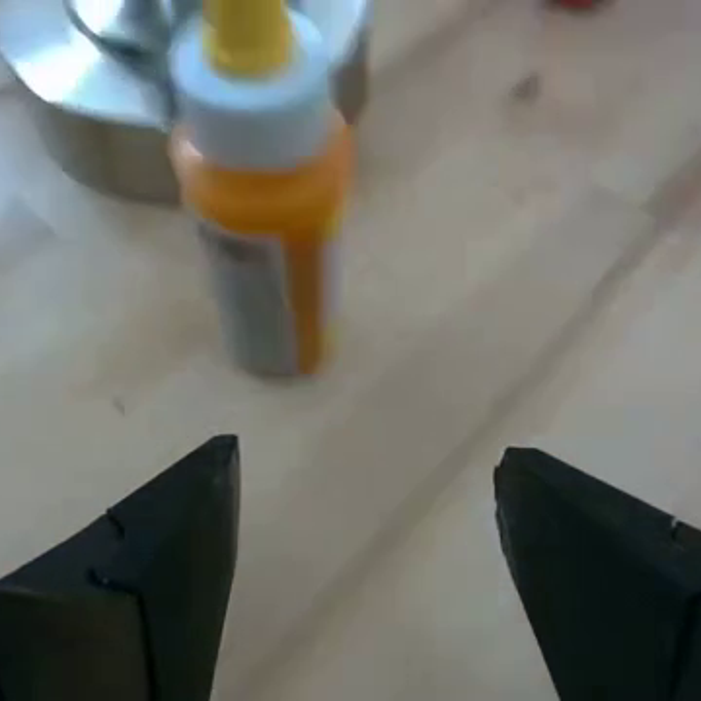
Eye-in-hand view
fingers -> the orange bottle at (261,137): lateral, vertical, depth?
20 mm left, 54 mm up, 17 mm forward
